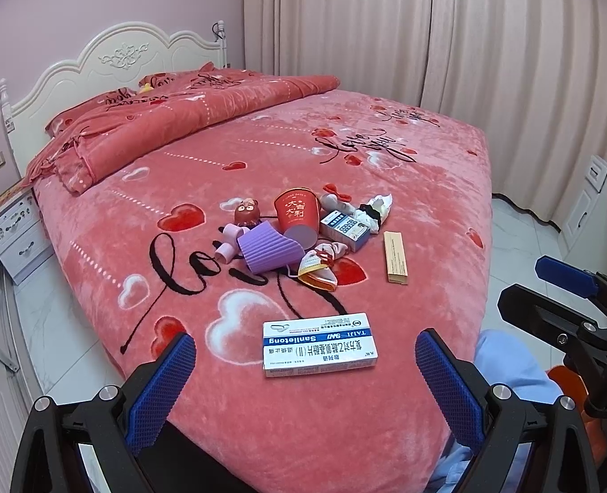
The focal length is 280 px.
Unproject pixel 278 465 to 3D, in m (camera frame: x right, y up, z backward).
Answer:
(-0.023, -0.191, -0.184)

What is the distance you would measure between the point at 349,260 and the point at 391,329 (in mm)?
125

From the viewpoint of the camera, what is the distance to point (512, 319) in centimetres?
9.7

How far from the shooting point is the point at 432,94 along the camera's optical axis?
1469 mm

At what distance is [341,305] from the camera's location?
0.32 m

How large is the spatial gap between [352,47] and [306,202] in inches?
73.96

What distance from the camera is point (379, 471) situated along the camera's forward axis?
7.10 inches

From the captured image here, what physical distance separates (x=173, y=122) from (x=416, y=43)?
1.62 meters

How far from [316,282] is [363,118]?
95.3 cm

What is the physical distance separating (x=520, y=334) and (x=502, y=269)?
39.5 cm

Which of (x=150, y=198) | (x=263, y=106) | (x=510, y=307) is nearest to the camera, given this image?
(x=510, y=307)

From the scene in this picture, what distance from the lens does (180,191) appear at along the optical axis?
1.783 feet

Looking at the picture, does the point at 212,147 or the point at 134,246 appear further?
the point at 212,147

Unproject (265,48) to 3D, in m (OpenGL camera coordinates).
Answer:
(-0.326, 1.733, -1.926)

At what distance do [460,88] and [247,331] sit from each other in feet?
6.33

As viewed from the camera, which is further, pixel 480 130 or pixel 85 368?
pixel 480 130

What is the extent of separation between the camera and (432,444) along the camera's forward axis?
0.20 metres

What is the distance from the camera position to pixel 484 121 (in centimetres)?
142.2

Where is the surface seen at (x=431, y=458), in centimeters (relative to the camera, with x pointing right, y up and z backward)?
(13.1, -21.2, -19.3)

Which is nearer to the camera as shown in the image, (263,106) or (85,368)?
(85,368)

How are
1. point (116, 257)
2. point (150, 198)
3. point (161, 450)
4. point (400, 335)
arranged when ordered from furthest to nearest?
1. point (150, 198)
2. point (116, 257)
3. point (400, 335)
4. point (161, 450)

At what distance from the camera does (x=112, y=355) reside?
0.30 metres

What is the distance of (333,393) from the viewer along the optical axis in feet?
0.77
